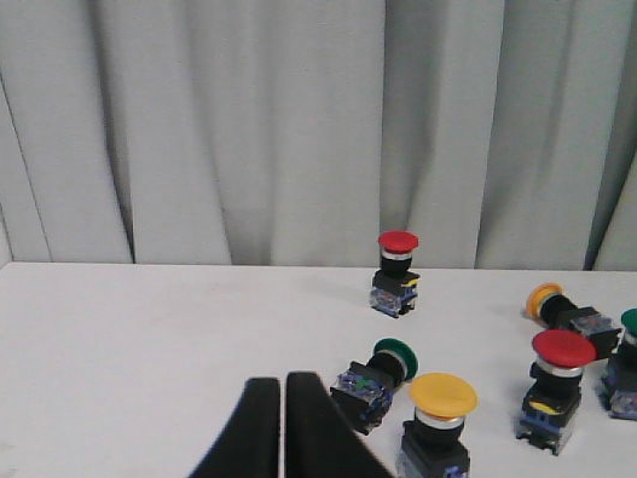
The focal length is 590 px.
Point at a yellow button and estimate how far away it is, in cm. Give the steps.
Location: (438, 393)
Edges: (410, 395), (475, 395)
Span in pixels = 475 − 410 = 65 px
Actual span ≈ 3.6 cm
Distance = focal length × actual span / span in pixels = 590 × 3.6 / 65 = 32.7 cm
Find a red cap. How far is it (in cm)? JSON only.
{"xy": [561, 347], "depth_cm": 38.8}
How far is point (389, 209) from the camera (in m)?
0.667
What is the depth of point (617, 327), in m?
0.498
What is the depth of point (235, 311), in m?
0.588
